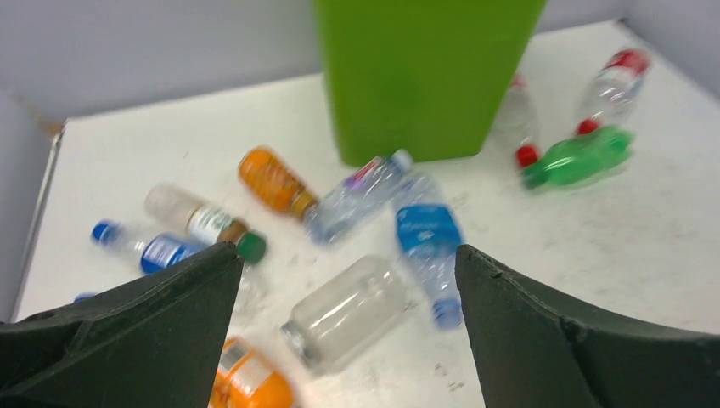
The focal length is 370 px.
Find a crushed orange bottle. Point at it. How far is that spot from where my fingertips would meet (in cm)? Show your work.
Where the fingertips would meet: pixel (345, 250), depth ≈ 14.9 cm
Crushed orange bottle: pixel (273, 183), depth ≈ 48.6 cm
Ahead = object depth - fingertip depth = 48.6 - 14.9 = 33.7 cm
Right of the fingertips ≈ -10.6 cm
Down from the fingertips ≈ -5.1 cm
Straight-line distance = sqrt(ahead^2 + right^2 + down^2) = sqrt(33.7^2 + (-10.6)^2 + (-5.1)^2) = 35.7 cm
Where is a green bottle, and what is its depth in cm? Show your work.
Location: (591, 153)
Opposite edges: (523, 177), (631, 140)
Size in pixels = sqrt((631 - 523)^2 + (177 - 140)^2) = 114 px
Physical size ≈ 16.3 cm
Depth = focal length * physical size / size in pixels = 370 * 16.3 / 114 = 52.9 cm
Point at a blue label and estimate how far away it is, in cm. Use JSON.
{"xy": [168, 250], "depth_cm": 43.0}
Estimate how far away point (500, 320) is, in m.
0.101
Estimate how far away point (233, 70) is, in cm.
65.8
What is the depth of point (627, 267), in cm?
46.0
